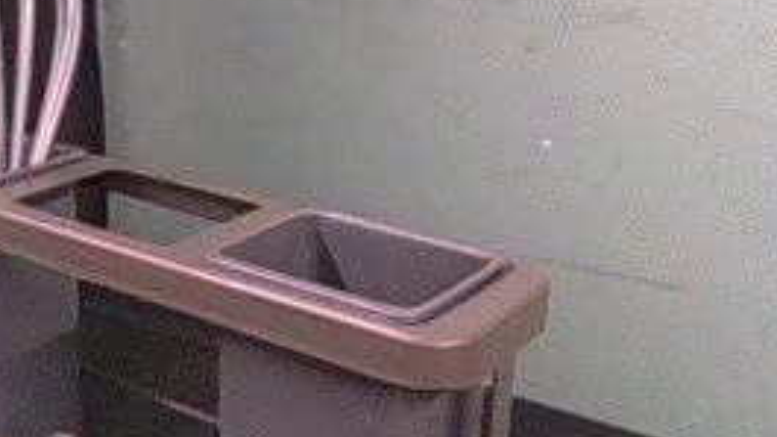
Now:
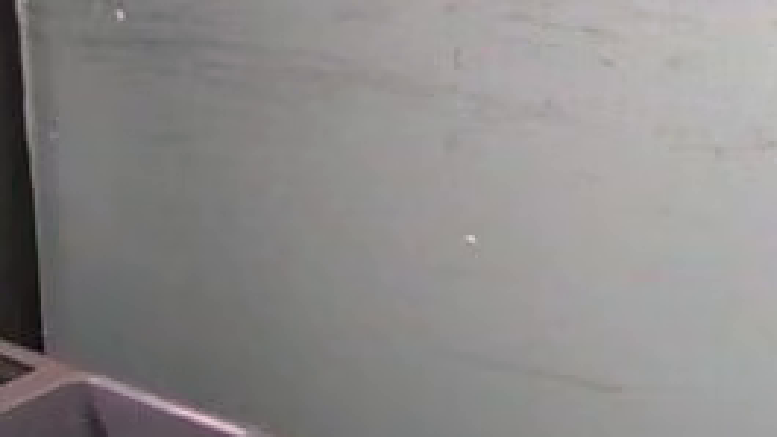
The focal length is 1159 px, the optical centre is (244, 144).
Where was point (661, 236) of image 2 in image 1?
[735, 138]
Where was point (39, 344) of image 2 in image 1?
hidden
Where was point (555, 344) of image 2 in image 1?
[625, 243]
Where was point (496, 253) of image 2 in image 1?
[570, 156]
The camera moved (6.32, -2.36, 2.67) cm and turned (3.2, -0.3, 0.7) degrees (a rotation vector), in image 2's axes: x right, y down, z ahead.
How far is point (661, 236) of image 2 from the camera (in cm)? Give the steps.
Match in image 1: (735, 138)
Lens distortion: small
Without the rotation = (735, 138) rotated by (-3.2, 0.3, -0.7) degrees = (743, 197)
Parallax in x = 743 - 661 = 82 px
Pixels from centre = 743 - 244 = 499 px
Depth = (focal length * move right - pixels from centre * move ahead) / parallax = (1159 * 6.32 - 499 * 2.67) / 82 = (7324.88 - 1332.33) / 82 = 5992.55 / 82 = 73.1 cm
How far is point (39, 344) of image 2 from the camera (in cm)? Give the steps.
Match in image 1: hidden, so can't triangulate
Estimated depth ≈ 103.6 cm
